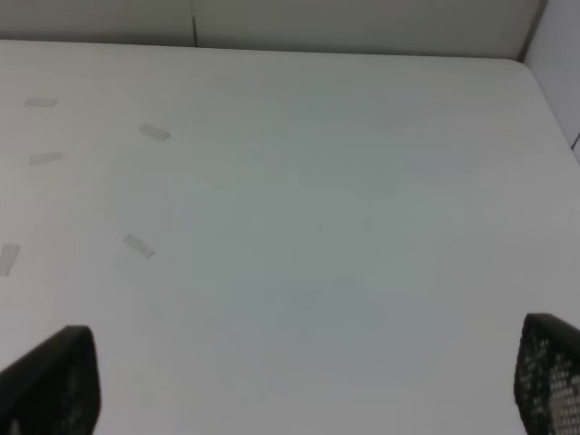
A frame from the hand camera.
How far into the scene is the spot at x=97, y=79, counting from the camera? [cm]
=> ~62.0 cm
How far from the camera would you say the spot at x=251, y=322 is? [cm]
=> ~42.1 cm
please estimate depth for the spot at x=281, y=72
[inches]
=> ~25.7 in
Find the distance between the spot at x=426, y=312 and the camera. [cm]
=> ~43.7 cm
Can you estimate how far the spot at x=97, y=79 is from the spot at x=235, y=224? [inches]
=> ~10.5 in
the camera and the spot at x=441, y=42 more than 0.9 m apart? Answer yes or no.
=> no
